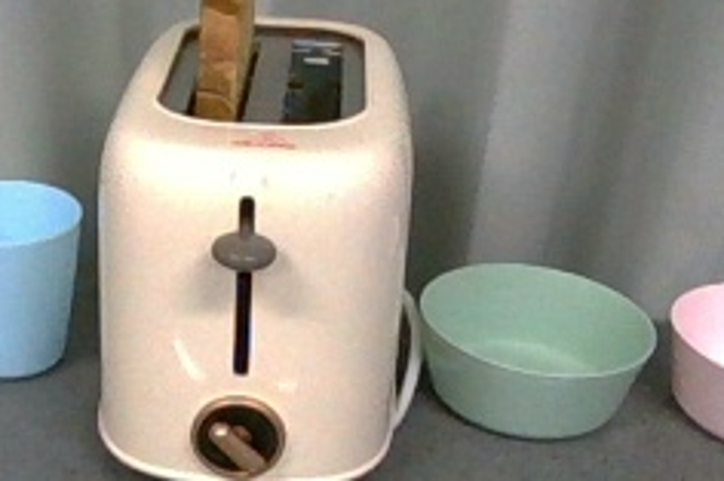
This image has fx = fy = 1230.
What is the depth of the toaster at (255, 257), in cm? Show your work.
True size: about 12.4 cm
Edges: (99, 257), (403, 257)
Size in pixels = 403 - 99 = 304 px
Distance = focal length * true size / size in pixels = 1230 * 12.4 / 304 = 50.2 cm
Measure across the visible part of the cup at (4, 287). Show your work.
True size: about 10.9 cm
Edges: (4, 182), (4, 378)
Size in pixels = 378 - 182 = 196 px
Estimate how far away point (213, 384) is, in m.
0.509
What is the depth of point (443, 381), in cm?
62.8
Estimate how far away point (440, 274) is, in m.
0.671
